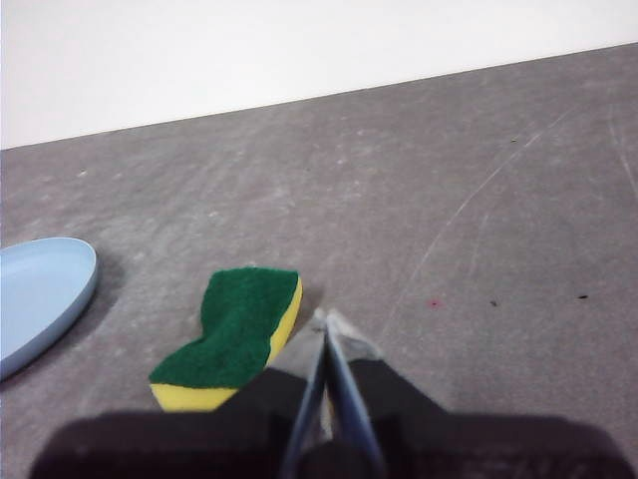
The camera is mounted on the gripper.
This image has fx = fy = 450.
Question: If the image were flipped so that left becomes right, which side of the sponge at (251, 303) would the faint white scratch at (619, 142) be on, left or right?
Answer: Left

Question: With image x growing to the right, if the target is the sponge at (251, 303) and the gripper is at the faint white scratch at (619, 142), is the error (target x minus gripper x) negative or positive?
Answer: Negative

